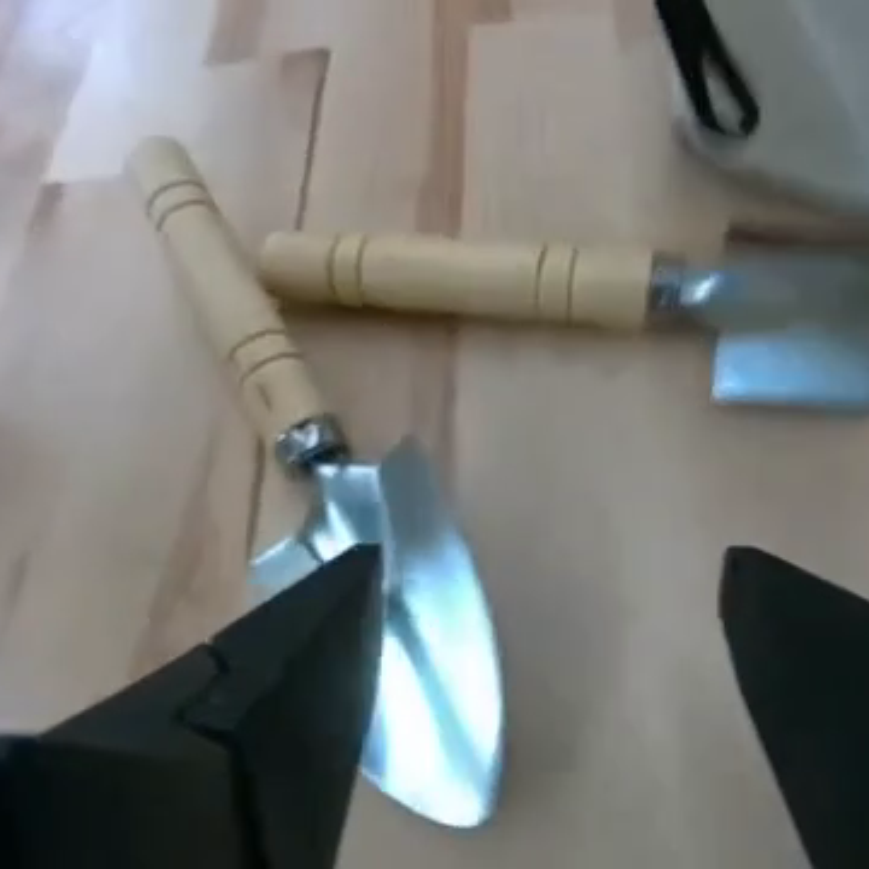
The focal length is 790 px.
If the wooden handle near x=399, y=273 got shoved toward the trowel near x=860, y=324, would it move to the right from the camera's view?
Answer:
yes
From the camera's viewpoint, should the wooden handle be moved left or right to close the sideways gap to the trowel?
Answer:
right
